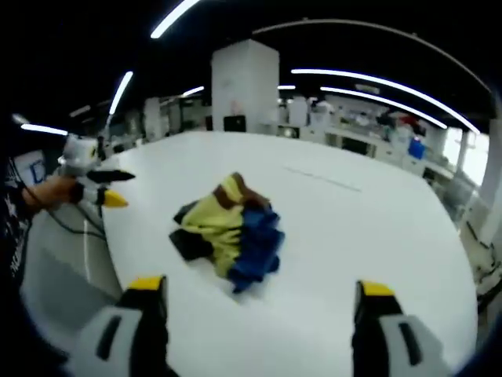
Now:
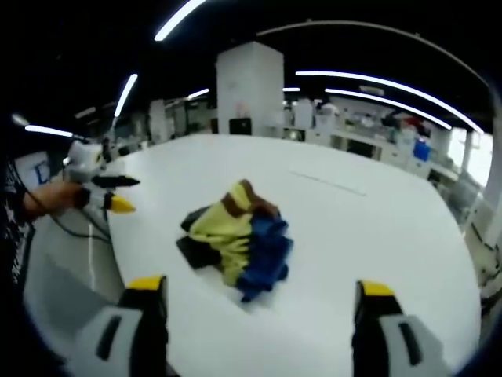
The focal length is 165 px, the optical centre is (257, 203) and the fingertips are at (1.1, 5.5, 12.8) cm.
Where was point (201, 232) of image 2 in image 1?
[193, 223]
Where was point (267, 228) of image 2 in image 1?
[258, 219]
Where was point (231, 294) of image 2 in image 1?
[223, 285]
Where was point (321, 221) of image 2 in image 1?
[313, 214]
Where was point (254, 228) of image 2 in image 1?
[245, 219]
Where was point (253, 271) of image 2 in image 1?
[244, 262]
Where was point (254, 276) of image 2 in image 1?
[245, 268]
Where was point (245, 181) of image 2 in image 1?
[237, 174]
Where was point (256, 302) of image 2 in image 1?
[248, 293]
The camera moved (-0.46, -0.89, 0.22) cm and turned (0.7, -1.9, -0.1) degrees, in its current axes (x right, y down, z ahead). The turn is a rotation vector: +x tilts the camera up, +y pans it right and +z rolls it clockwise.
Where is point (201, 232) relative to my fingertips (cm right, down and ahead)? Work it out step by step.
In image 1: (193, 223)
Lens distortion: small
Without the rotation = (193, 223) rotated by (-0.7, 1.9, 0.1) degrees = (199, 225)
Disparity in y = 225 − 232 = -7 px, too small to triangulate
Depth by eye ≈ 21.5 cm
Right of the camera ≈ -7.6 cm
Down from the camera ≈ 3.9 cm
Offset = (right, down, depth) − fingertips = (-7.6, 3.9, 21.5) − (1.1, 5.5, 12.8) = (-8.7, -1.6, 8.7) cm
If I closed now, would that point be between the fingertips? no
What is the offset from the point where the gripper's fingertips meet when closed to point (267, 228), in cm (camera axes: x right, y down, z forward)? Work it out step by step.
In image 1: (258, 219)
Lens distortion: small
Without the rotation = (258, 219) rotated by (-0.7, 1.9, 0.1) degrees = (263, 221)
Disparity in y = 221 − 228 = -7 px, too small to triangulate
Depth by eye ≈ 23.7 cm
Right of the camera = (x − centre x) × depth ÷ focal length = (267 − 257) × 23.7 ÷ 165 = 1.4 cm
Down from the camera = (y − centre y) × depth ÷ focal length = (228 − 203) × 23.7 ÷ 165 = 3.6 cm
Offset = (right, down, depth) − fingertips = (1.4, 3.6, 23.7) − (1.1, 5.5, 12.8) = (0.3, -1.9, 10.9) cm
If I closed now, would that point be between the fingertips? no
